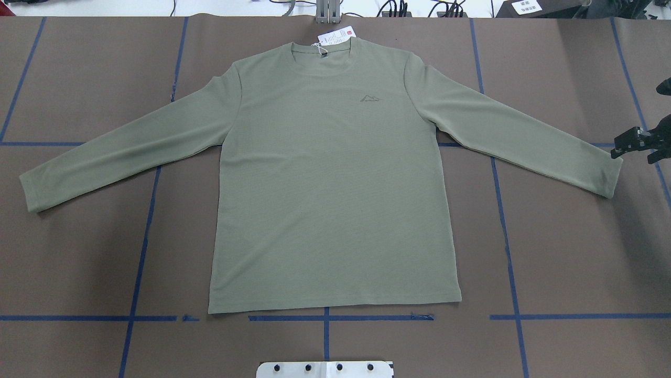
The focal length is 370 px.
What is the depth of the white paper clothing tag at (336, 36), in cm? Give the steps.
Real size: about 10.3 cm
Opposite edges: (319, 42), (354, 30)
Size in the image = sqrt((354 - 319)^2 + (42 - 30)^2) = 37 px
Distance = focal length * real size / size in the image = 370 * 10.3 / 37 = 103.0 cm
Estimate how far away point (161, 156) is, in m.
0.883
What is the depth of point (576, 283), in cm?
79.1
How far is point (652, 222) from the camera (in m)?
0.836
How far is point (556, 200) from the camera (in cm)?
85.4
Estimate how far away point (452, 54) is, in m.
0.996
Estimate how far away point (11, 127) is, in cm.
89.9
